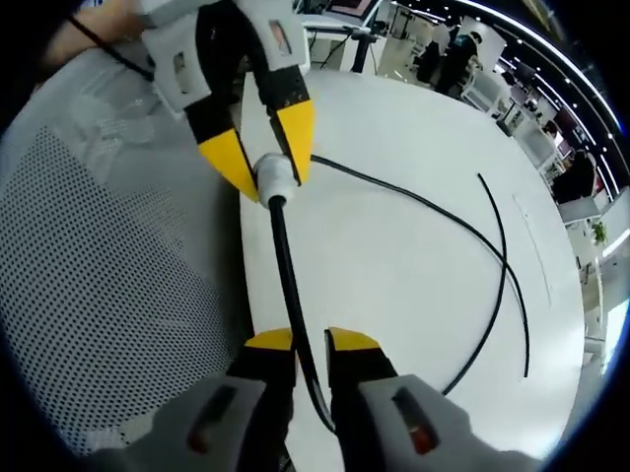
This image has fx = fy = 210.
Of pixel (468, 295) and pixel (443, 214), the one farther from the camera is pixel (443, 214).
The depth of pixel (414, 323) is 7.1 in.
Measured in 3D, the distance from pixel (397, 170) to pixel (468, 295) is 7.7 in.
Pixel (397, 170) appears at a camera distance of 10.7 in.
